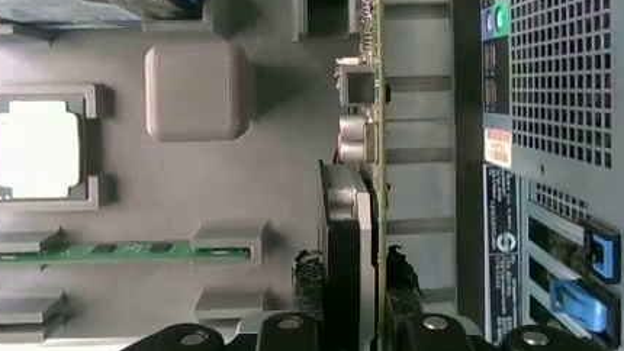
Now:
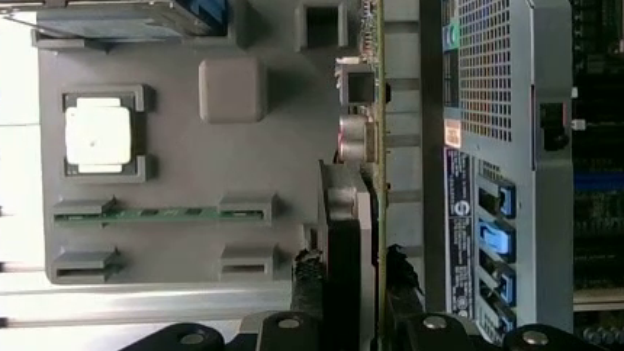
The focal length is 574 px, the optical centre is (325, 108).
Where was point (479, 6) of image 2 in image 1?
out of view
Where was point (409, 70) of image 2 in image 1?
[436, 65]
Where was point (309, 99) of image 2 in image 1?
[306, 105]
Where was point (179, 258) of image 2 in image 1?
[143, 306]
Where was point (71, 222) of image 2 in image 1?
[1, 263]
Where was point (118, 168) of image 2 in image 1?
[63, 192]
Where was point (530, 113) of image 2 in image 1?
out of view
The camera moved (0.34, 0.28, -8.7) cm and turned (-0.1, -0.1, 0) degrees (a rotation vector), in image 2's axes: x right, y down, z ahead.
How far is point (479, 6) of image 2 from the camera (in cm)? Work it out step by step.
In image 1: out of view, so can't triangulate
Depth ≈ 31.0 cm
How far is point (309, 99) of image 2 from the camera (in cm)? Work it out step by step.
In image 1: (306, 105)
Lens distortion: small
Corrected for the turn = (306, 105) rotated by (0.1, 0.1, 0) degrees = (307, 104)
Shift in y = 104 - 99 = 5 px, too small to triangulate
Depth ≈ 39.9 cm
